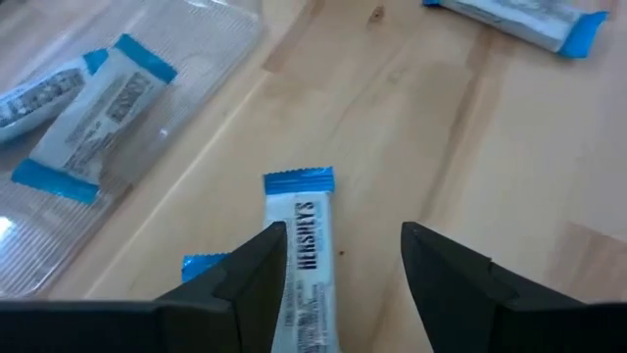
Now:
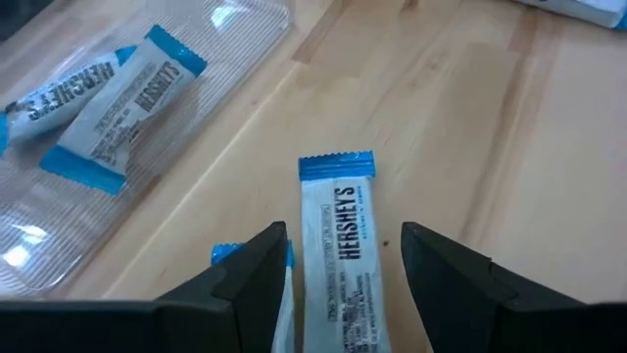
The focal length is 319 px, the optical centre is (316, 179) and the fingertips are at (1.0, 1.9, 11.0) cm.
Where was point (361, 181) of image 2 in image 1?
[320, 196]
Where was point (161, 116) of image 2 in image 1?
[133, 124]
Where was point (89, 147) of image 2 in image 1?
[61, 160]
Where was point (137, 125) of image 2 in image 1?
[108, 136]
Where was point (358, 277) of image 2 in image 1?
[313, 286]
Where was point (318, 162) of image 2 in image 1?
[282, 177]
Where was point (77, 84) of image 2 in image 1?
[46, 91]
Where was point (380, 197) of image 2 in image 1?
[338, 211]
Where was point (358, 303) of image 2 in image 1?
[312, 309]
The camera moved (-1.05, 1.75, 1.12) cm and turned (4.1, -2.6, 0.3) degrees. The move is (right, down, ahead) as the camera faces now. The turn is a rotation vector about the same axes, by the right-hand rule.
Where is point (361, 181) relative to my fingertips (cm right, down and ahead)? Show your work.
In image 1: (320, 196)
Lens distortion: small
Without the rotation = (320, 196) rotated by (-4.1, 2.6, -0.3) degrees = (335, 219)
Parallax in y = 219 - 181 = 38 px
Pixels from centre = 219 - 179 = 40 px
Depth = (focal length * move down - pixels from centre * move ahead) / parallax = (319 * 1.75 - 40 * 1.12) / 38 = (558.25 - 44.8) / 38 = 513.45 / 38 = 13.5 cm
Right of the camera = (x - centre x) * depth / focal length = (361 - 316) * 13.5 / 319 = 1.9 cm
Down from the camera = (y - centre y) * depth / focal length = (181 - 179) * 13.5 / 319 = 0.1 cm
Offset = (right, down, depth) - fingertips = (1.9, 0.1, 13.5) - (1.0, 1.9, 11.0) = (0.9, -1.8, 2.5) cm
Is that point where the fingertips would close? no
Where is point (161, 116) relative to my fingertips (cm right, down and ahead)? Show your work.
In image 1: (133, 124)
Lens distortion: small
Without the rotation = (133, 124) rotated by (-4.1, 2.6, -0.3) degrees = (153, 149)
Parallax in y = 149 - 116 = 33 px
Pixels from centre = 149 - 179 = -30 px
Depth = (focal length * move down - pixels from centre * move ahead) / parallax = (319 * 1.75 - (-30) * 1.12) / 33 = (558.25 - (-33.6)) / 33 = 591.85 / 33 = 17.9 cm
Right of the camera = (x - centre x) * depth / focal length = (161 - 316) * 17.9 / 319 = -8.7 cm
Down from the camera = (y - centre y) * depth / focal length = (116 - 179) * 17.9 / 319 = -3.5 cm
Offset = (right, down, depth) - fingertips = (-8.7, -3.5, 17.9) - (1.0, 1.9, 11.0) = (-9.7, -5.4, 6.9) cm
Is that point where the fingertips would close? no
